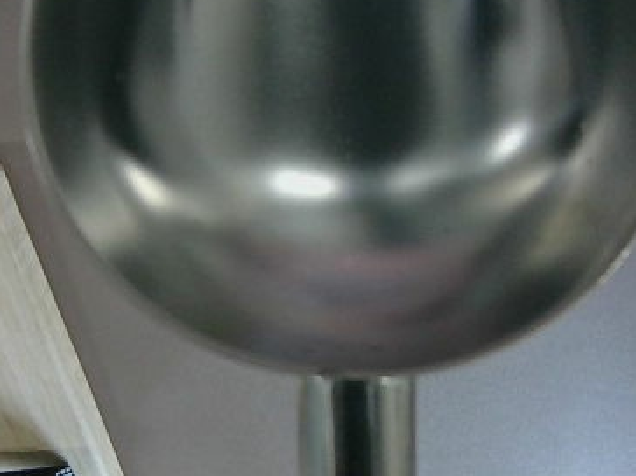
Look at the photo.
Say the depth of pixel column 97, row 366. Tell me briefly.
Approximately 37.4 centimeters.
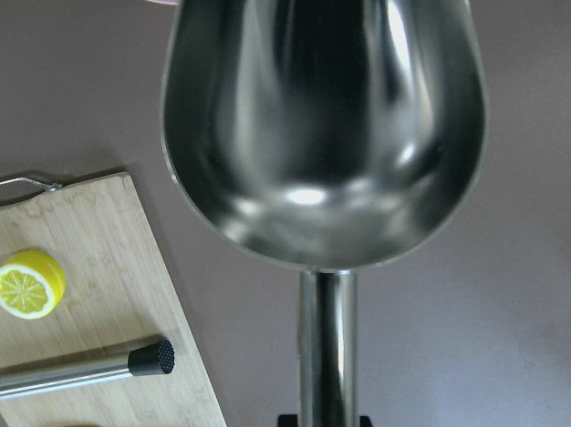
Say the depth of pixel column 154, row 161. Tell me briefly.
Approximately 37.1 centimeters.
